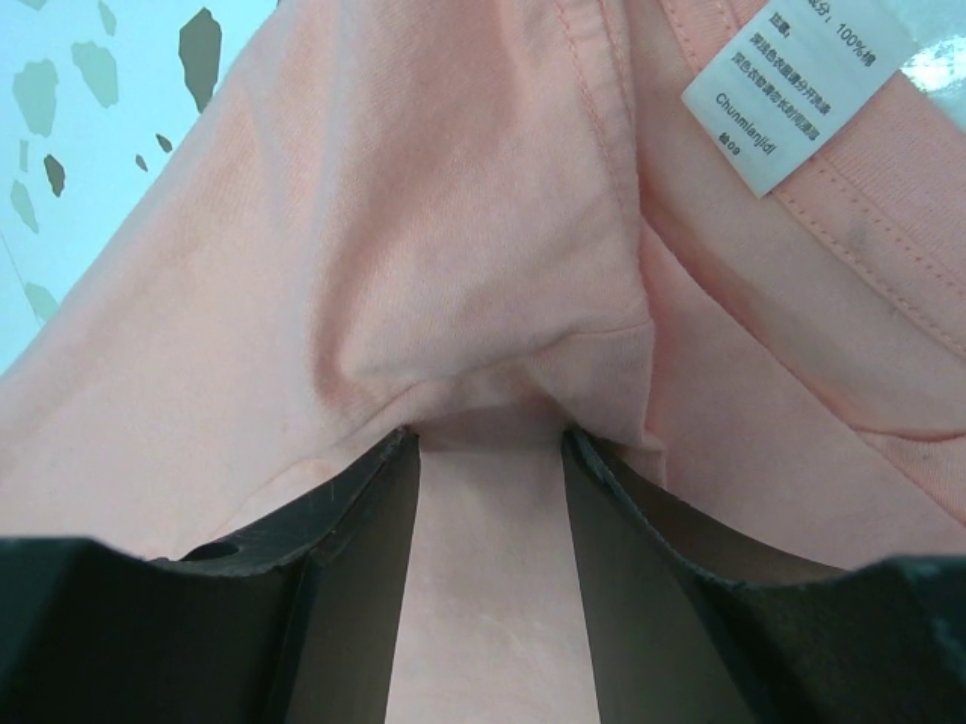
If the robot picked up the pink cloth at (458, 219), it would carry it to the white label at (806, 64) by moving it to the right in the frame.
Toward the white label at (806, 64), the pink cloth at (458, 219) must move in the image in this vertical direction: up.
